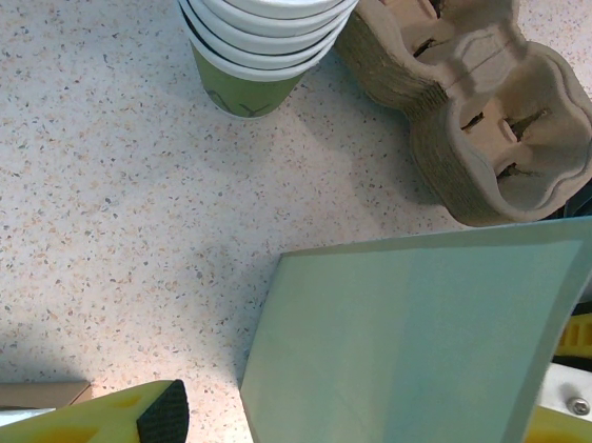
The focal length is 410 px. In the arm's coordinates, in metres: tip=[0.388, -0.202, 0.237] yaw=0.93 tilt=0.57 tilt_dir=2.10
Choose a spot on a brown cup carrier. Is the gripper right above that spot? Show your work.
Brown cup carrier: pixel (508, 132)
Spot straight below the gripper: (236, 311)
Offset right in the image ≈ 0.193 m
Offset up in the image ≈ 0.135 m
Image right, in the arm's axes = (cos(yaw), sin(yaw)) = (cos(0.93), sin(0.93)) = (0.598, 0.802)
Image up, in the arm's axes = (-sin(yaw), cos(yaw)) = (-0.802, 0.598)
Move = offset right × image right + offset up × image up = 0.193 × (0.598, 0.802) + 0.135 × (-0.802, 0.598) = (0.007, 0.236) m
Goal = tip + move = (0.388, -0.202) + (0.007, 0.236) = (0.395, 0.034) m
Distance to move = √(0.007² + 0.236²) = 0.236 m
Lined up (within 0.02 m)? 0.236 ≥ 0.02, so no
